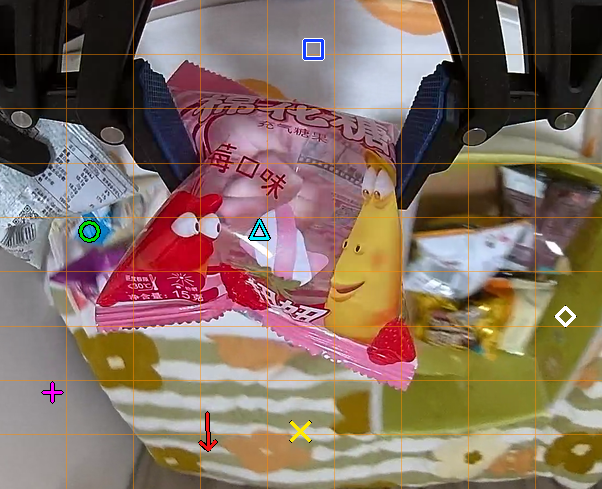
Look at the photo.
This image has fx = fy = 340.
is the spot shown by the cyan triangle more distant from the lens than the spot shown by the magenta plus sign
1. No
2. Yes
1

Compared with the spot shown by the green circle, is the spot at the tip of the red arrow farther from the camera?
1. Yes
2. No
1

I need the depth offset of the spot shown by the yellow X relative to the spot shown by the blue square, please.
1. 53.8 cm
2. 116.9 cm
1

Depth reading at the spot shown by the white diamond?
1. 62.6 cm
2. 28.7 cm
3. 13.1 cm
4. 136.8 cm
2

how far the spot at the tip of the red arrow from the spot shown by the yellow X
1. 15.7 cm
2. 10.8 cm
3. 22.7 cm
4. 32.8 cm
4

